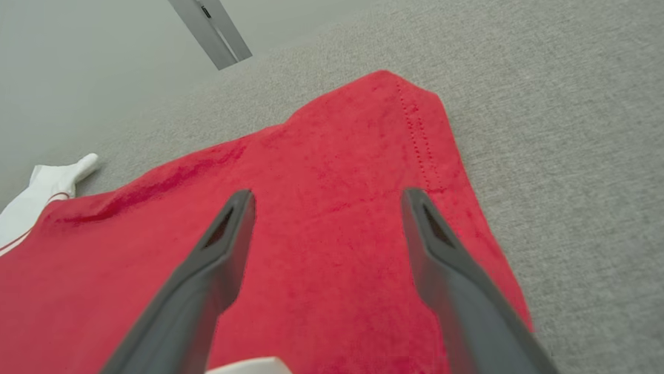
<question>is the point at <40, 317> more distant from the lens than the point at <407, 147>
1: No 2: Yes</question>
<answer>2</answer>
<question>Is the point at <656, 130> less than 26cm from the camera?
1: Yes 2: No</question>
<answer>1</answer>
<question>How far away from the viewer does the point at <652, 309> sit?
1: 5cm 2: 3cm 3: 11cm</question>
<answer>3</answer>
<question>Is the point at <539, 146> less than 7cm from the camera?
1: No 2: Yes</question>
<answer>1</answer>
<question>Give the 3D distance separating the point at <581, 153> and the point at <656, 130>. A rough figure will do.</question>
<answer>3cm</answer>
